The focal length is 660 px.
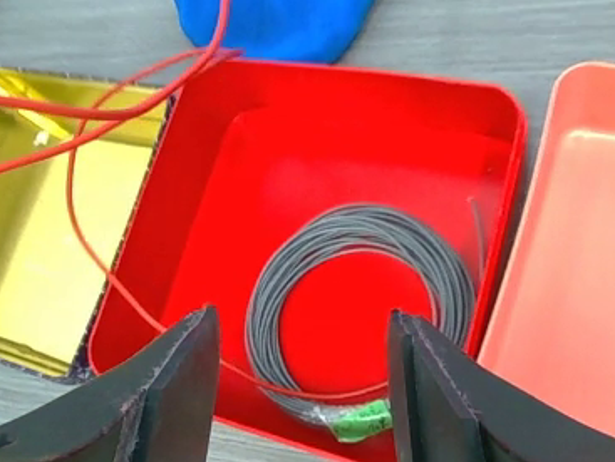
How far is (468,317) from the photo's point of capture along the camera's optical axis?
0.322 m

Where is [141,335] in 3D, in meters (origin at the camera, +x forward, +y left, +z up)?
(0.366, 0.092, -0.059)

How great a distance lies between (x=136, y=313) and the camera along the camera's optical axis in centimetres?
35.7

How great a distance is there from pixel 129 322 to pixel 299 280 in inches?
3.71

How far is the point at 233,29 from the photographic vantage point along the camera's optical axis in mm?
406

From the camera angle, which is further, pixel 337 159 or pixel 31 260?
pixel 31 260

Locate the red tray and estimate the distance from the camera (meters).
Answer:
(280,138), 0.397 meters

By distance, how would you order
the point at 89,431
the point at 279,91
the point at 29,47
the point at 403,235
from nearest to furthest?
the point at 89,431, the point at 403,235, the point at 279,91, the point at 29,47

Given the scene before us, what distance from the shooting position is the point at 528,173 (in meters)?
0.338

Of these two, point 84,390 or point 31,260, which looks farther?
point 31,260

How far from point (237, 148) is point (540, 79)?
0.588 feet

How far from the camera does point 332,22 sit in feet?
1.286

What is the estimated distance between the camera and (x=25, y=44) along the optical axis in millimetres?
499

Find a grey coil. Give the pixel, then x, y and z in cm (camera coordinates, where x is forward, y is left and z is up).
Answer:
(356,246), at (35.7, -2.7, -0.9)

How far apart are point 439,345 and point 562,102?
224mm

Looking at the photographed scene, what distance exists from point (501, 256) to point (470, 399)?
9.04 inches

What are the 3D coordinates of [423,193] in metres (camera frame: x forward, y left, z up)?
(0.357, -0.063, 0.020)

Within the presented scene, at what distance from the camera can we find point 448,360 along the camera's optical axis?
110 millimetres

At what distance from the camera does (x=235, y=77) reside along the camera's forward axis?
0.370 meters
